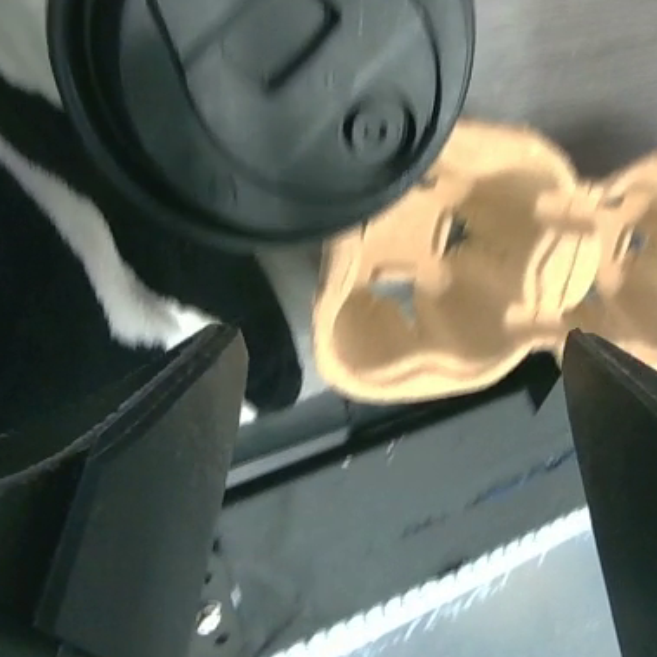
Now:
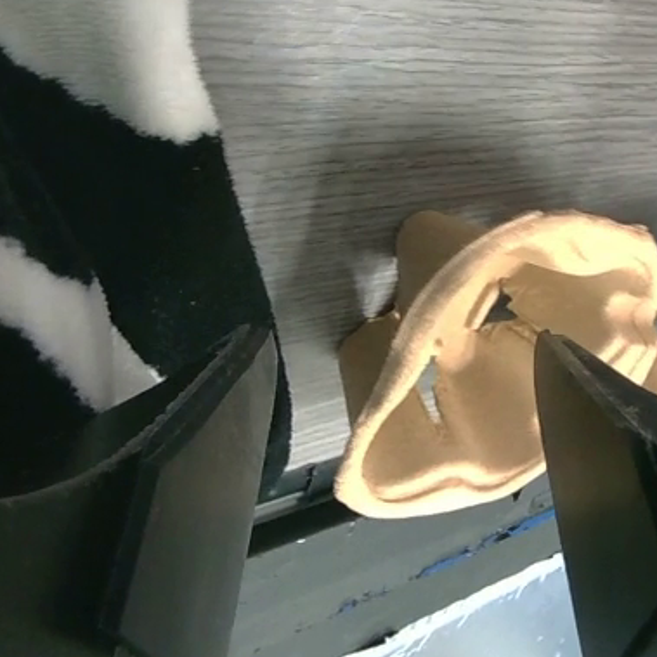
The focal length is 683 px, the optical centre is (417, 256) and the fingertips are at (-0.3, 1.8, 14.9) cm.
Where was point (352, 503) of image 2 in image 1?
[335, 381]
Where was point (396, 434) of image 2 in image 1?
[368, 329]
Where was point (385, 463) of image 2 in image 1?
[361, 352]
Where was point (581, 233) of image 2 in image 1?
[478, 137]
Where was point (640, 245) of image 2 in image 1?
[534, 141]
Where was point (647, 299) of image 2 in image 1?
[564, 193]
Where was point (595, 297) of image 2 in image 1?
[524, 201]
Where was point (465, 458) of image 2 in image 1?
[438, 349]
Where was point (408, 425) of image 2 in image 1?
[385, 328]
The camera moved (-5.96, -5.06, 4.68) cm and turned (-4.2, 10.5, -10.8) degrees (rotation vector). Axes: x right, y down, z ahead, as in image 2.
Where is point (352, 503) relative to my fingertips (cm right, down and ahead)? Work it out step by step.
Match in image 1: (335, 381)
Lens distortion: small
Corrected for the turn = (335, 381) rotated by (4.2, -10.5, 10.8) degrees = (187, 304)
Disparity in y = 304 − 503 = -199 px
Pixels from centre = 304 − 256 = 48 px
Depth = (focal length × move down − pixels from centre × move ahead) / disparity = (683 × (-5.06) − 48 × 4.68) / (-199) = (-3455.98 − 224.64) / (-199) = -3680.62 / (-199) = 18.5 cm
Right of the camera = (x − centre x) × depth / focal length = (352 − 417) × 18.5 / 683 = -1.8 cm
Down from the camera = (y − centre y) × depth / focal length = (503 − 256) × 18.5 / 683 = 6.7 cm
Offset = (right, down, depth) − fingertips = (-1.8, 6.7, 18.5) − (-0.3, 1.8, 14.9) = (-1.5, 4.9, 3.6) cm
Between the fingers? no
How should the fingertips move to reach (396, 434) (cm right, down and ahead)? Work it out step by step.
Match in image 1: (368, 329)
Lens distortion: small
Corrected for the turn = (368, 329) rotated by (4.2, -10.5, 10.8) degrees = (232, 258)
Disparity in y = 258 − 434 = -176 px
Pixels from centre = 258 − 256 = 2 px
Depth = (focal length × move down − pixels from centre × move ahead) / disparity = (683 × (-5.06) − 2 × 4.68) / (-176) = (-3455.98 − 9.36) / (-176) = -3465.34 / (-176) = 19.7 cm
Right of the camera = (x − centre x) × depth / focal length = (396 − 417) × 19.7 / 683 = -0.6 cm
Down from the camera = (y − centre y) × depth / focal length = (434 − 256) × 19.7 / 683 = 5.1 cm
Offset = (right, down, depth) − fingertips = (-0.6, 5.1, 19.7) − (-0.3, 1.8, 14.9) = (-0.3, 3.3, 4.8) cm
Between the fingers? no
